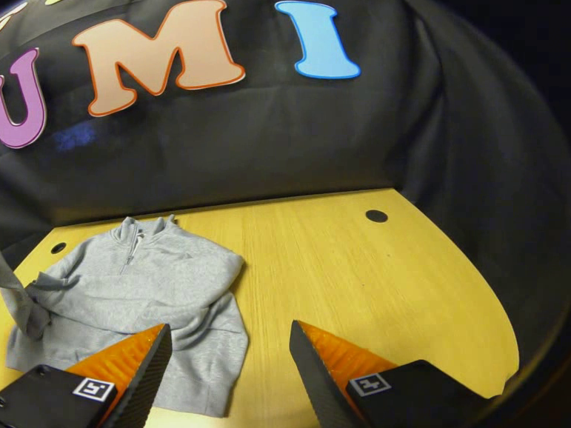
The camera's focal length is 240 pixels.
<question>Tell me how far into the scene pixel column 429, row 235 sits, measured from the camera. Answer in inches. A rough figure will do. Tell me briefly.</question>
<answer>In this image, the depth of pixel column 429, row 235 is roughly 19 in.</answer>
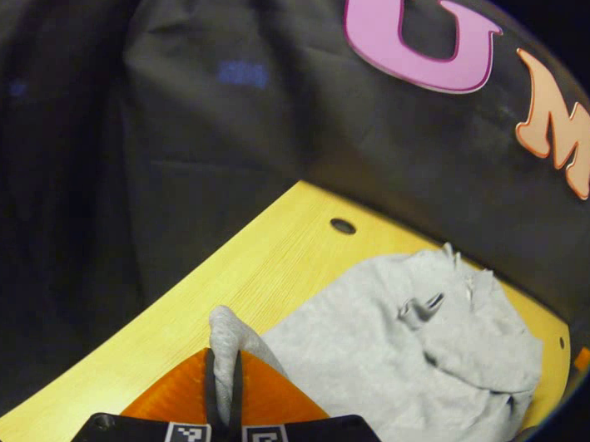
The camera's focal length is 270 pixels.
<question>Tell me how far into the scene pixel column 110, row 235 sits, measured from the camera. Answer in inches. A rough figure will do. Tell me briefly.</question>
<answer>In this image, the depth of pixel column 110, row 235 is roughly 21 in.</answer>
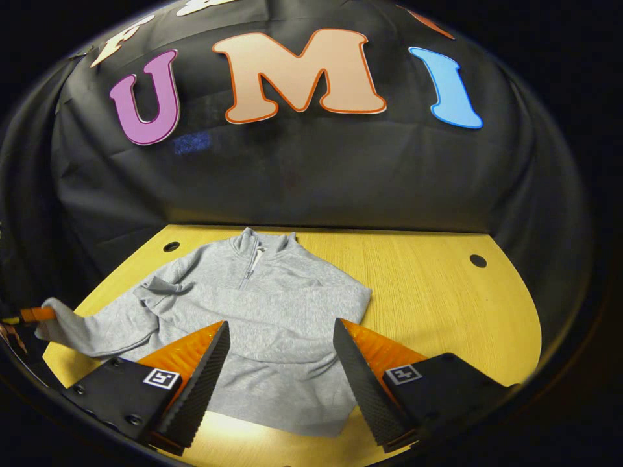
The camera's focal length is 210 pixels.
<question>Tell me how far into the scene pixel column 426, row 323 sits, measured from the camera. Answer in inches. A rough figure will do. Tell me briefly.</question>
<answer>In this image, the depth of pixel column 426, row 323 is roughly 12 in.</answer>
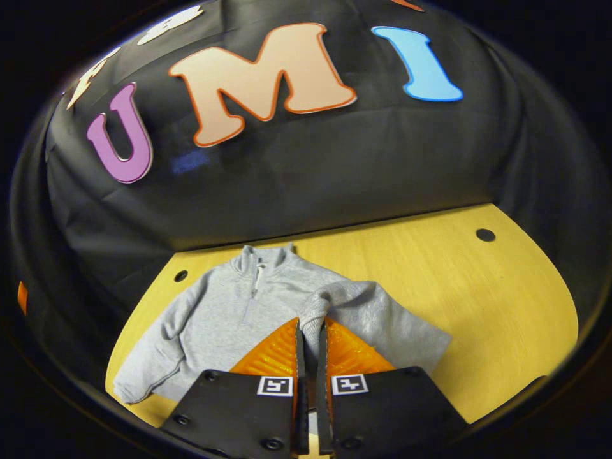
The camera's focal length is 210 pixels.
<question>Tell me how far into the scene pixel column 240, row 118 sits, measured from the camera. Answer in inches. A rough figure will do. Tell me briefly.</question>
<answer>In this image, the depth of pixel column 240, row 118 is roughly 15 in.</answer>
